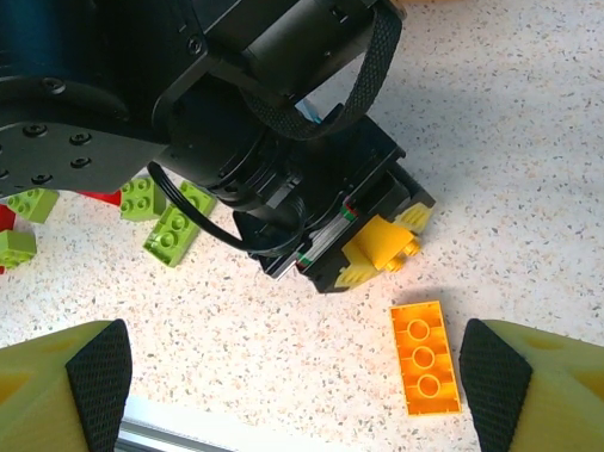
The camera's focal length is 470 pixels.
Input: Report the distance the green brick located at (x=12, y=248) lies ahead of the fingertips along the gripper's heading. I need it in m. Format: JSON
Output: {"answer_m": 0.262}
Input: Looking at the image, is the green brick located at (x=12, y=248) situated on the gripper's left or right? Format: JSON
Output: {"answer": "left"}
